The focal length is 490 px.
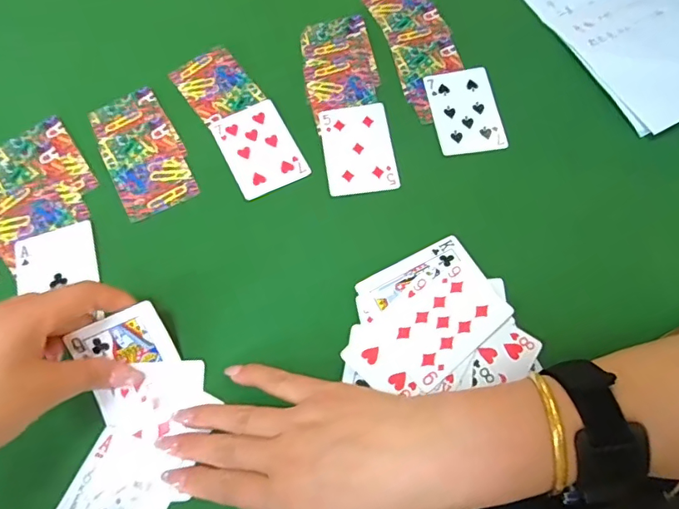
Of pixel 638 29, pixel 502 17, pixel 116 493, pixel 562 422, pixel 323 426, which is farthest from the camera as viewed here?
pixel 502 17

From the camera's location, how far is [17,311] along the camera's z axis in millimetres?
287

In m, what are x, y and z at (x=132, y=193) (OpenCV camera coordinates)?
(-0.164, -0.049, 0.413)

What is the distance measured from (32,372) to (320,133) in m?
0.265

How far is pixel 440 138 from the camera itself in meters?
0.412

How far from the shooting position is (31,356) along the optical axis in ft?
0.949

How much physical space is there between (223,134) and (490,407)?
12.39 inches

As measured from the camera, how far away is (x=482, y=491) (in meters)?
0.235

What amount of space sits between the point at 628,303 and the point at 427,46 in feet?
0.963

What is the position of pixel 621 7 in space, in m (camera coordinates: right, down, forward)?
(0.276, -0.242, 0.449)

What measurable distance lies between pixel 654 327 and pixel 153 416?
38.6 centimetres

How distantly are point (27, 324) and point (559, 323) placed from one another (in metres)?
0.413

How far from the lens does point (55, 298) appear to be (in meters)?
0.303

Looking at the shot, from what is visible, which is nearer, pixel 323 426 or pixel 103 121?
pixel 323 426

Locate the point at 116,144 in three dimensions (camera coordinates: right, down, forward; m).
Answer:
(-0.186, -0.093, 0.435)

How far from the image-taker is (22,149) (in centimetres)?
44.1

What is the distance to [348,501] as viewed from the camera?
0.250 metres

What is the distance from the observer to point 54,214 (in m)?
0.412

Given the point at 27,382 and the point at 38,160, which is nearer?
the point at 27,382

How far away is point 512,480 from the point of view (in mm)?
233

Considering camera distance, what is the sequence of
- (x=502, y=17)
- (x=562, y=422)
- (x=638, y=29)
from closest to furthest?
(x=562, y=422) < (x=638, y=29) < (x=502, y=17)

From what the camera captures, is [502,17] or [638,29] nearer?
[638,29]

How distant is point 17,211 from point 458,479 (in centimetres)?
38.8
